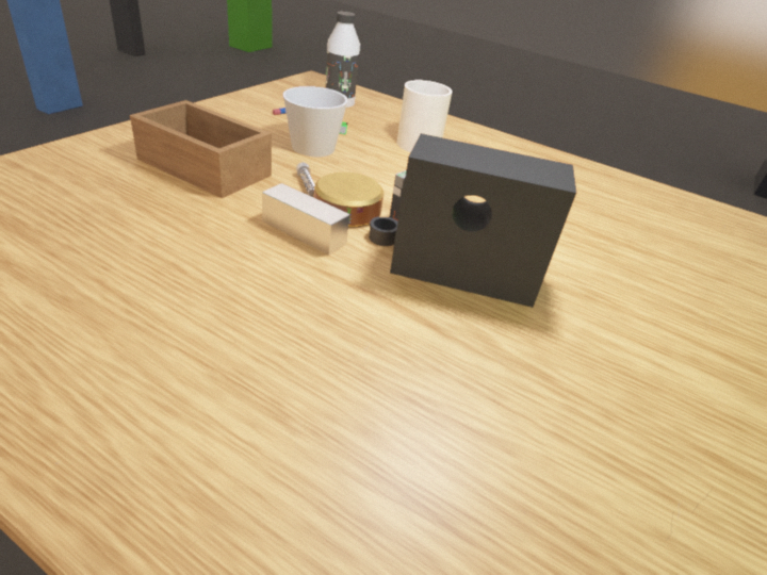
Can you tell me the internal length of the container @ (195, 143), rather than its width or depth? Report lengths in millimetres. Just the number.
137
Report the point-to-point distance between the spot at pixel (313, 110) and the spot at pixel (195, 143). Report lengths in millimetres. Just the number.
175
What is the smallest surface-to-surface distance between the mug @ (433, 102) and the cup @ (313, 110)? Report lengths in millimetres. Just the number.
94
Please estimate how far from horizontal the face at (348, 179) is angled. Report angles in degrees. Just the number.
0
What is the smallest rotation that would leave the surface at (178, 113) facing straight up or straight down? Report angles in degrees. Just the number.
90
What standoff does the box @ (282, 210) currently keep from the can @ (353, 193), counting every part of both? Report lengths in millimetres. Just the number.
19
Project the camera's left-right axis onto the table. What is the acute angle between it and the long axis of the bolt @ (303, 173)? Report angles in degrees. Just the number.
73
